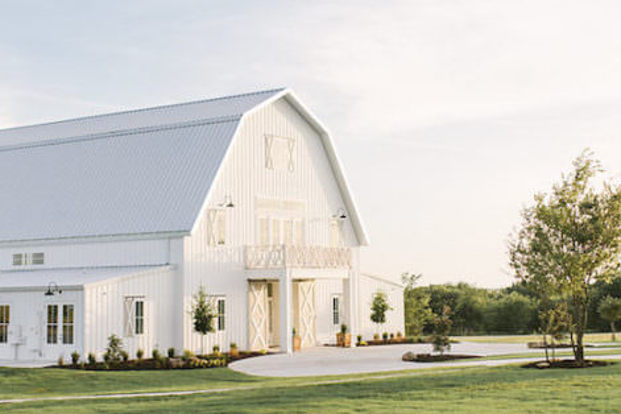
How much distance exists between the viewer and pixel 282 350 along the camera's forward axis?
36.5 meters

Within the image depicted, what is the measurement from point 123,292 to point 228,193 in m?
6.08

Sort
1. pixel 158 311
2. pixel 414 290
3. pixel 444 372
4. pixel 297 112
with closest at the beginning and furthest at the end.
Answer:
pixel 444 372, pixel 158 311, pixel 297 112, pixel 414 290

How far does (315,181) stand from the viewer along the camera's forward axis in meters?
41.4

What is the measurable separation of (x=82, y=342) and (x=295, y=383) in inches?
382

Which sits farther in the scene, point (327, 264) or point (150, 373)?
point (327, 264)

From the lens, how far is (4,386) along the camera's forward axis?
26.4 meters

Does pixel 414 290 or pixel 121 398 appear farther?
pixel 414 290

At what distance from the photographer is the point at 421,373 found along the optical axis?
1005 inches

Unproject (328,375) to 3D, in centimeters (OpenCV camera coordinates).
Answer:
(48, 443, 2753)

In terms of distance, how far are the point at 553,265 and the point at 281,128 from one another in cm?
1568

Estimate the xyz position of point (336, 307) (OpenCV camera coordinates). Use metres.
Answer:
(1.04, 4.00, 41.38)

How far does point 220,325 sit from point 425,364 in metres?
8.61

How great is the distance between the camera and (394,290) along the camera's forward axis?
44328 millimetres

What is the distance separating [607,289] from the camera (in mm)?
51771

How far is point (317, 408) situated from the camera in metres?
18.4

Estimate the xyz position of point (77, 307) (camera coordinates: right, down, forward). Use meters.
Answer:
(-7.23, 3.12, 32.12)

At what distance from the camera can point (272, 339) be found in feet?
128

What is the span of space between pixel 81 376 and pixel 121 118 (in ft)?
59.0

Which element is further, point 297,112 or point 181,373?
point 297,112

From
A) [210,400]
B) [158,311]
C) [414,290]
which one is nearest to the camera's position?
[210,400]

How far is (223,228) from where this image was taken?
36.8m

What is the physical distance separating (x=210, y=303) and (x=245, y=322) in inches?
82.9
